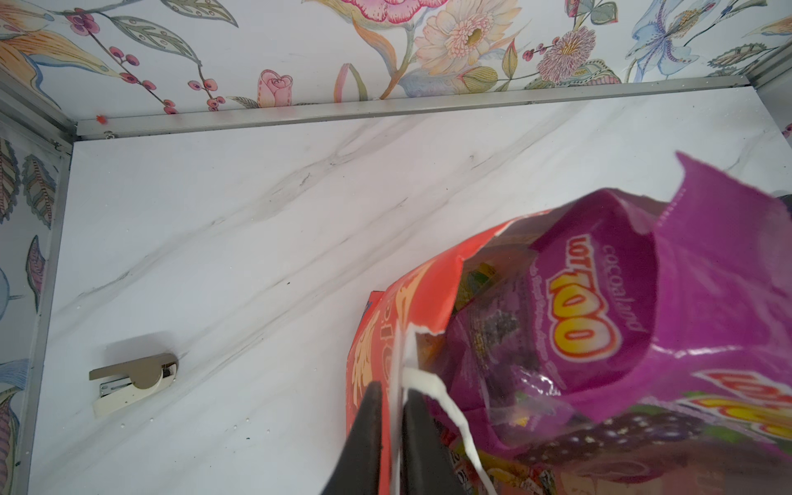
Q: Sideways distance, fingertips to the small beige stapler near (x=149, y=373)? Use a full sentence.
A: Relative to the jaws, the side-to-side position of the small beige stapler near (x=149, y=373) is 22.6 cm left.
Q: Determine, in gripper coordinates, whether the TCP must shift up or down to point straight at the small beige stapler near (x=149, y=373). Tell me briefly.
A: Go down.
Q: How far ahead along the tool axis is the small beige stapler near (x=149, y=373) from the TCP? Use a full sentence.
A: The forward offset of the small beige stapler near (x=149, y=373) from the gripper's fingertips along the gripper's pointing direction is 11.7 cm.
